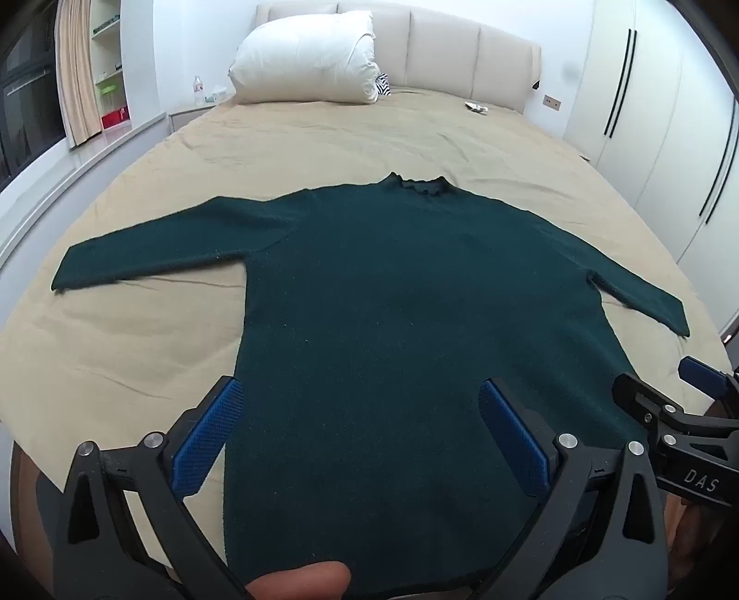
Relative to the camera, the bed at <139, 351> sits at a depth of 25.9 cm.
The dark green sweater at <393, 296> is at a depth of 33.6 cm.
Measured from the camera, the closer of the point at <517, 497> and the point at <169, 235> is the point at <517, 497>.
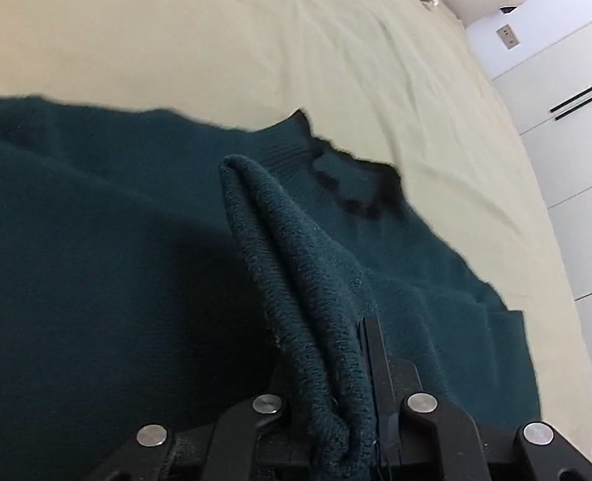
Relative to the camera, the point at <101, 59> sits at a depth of 17.0 cm.
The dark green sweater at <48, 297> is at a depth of 10.8 cm.
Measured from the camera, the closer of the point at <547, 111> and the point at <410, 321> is the point at <410, 321>.
